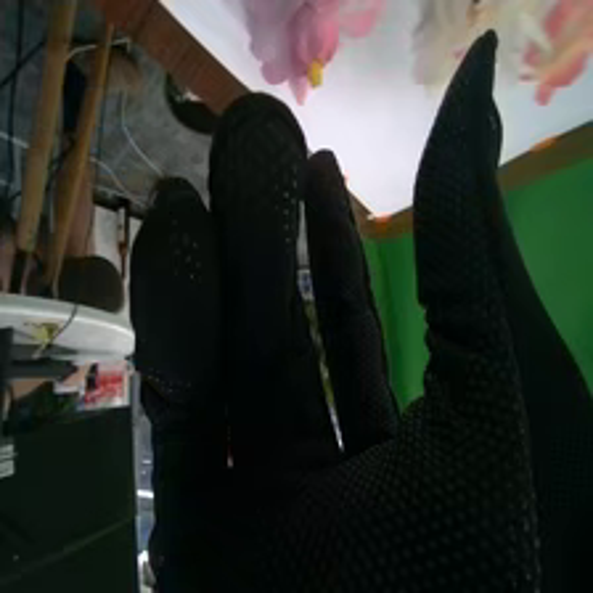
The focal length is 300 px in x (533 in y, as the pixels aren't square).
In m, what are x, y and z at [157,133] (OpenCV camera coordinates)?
(-0.759, -0.485, 1.593)

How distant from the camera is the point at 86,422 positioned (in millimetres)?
660

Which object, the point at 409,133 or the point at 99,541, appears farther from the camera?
the point at 99,541

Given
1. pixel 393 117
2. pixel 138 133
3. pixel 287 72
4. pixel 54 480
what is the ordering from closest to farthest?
pixel 287 72
pixel 393 117
pixel 54 480
pixel 138 133

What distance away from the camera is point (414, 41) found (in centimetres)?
16.5

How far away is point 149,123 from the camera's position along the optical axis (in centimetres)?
152.7

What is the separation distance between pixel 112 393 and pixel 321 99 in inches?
84.55

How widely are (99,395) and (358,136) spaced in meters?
2.115

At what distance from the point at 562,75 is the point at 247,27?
201mm

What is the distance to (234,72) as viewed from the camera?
0.179 meters

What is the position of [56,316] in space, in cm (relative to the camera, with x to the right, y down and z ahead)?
(-38.9, 2.0, 47.5)

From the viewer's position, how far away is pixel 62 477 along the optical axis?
0.600m

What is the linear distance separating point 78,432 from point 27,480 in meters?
0.099

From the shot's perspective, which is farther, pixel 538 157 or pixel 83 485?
pixel 83 485

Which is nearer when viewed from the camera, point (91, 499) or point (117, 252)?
point (91, 499)

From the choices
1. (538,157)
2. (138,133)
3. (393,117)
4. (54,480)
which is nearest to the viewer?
(393,117)

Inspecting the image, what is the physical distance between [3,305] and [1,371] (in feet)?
0.324

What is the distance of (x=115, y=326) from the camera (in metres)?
0.593

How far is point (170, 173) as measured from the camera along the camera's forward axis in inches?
73.25

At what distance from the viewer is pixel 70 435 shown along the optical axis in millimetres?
626

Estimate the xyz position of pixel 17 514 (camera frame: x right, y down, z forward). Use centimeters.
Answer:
(-50.1, 22.0, 52.9)

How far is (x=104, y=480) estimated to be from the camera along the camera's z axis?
0.681 meters

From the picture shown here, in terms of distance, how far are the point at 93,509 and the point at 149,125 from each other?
3.966ft
